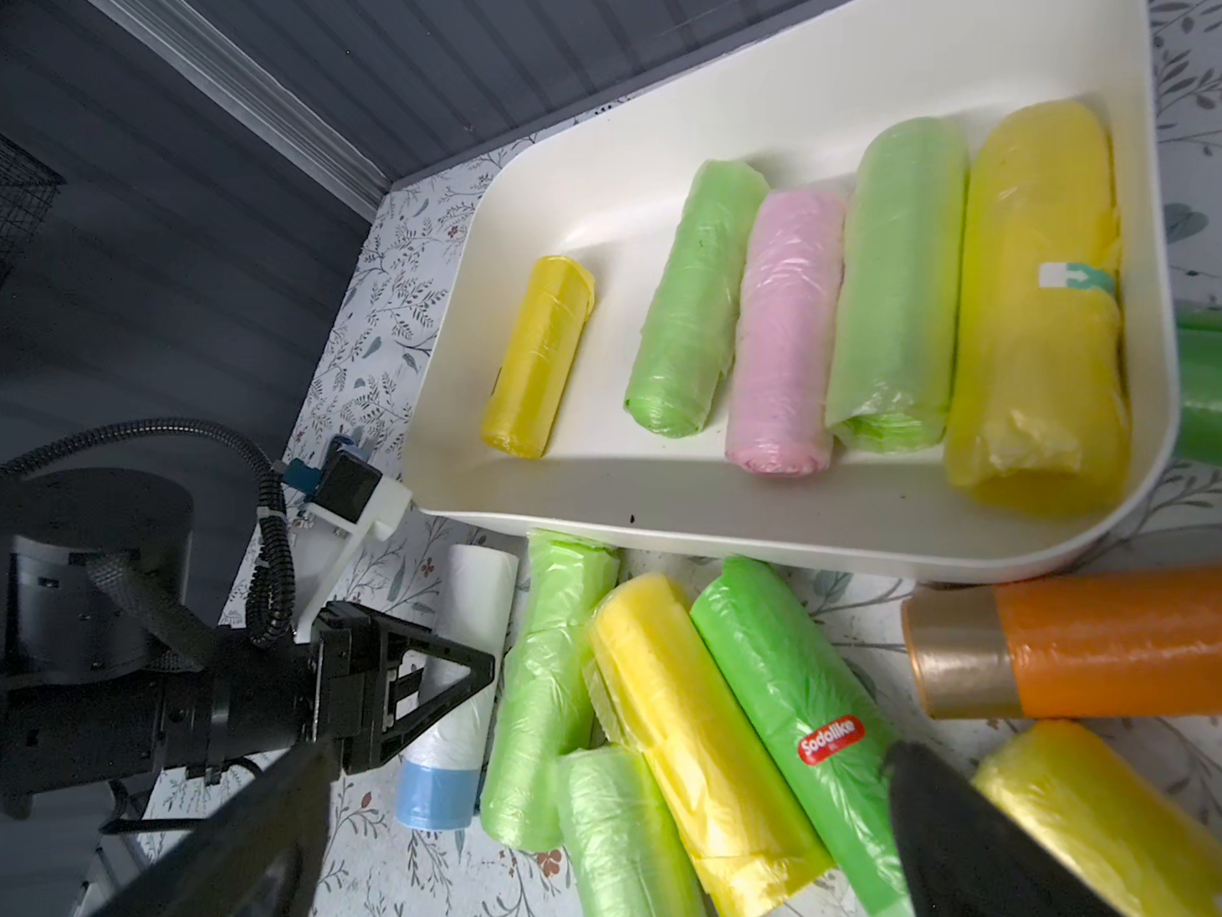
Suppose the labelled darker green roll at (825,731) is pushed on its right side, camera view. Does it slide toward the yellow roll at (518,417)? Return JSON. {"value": "yes"}
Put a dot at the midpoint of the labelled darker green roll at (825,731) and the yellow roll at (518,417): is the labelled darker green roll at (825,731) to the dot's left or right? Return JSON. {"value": "right"}
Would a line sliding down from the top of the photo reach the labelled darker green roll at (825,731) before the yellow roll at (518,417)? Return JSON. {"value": "no"}
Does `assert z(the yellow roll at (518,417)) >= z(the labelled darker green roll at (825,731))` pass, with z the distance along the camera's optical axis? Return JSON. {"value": "yes"}
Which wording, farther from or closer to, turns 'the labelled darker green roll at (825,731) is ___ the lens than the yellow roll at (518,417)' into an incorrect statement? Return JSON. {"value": "farther from"}
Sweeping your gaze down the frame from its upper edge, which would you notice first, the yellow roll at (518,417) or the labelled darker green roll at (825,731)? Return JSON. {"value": "the yellow roll"}
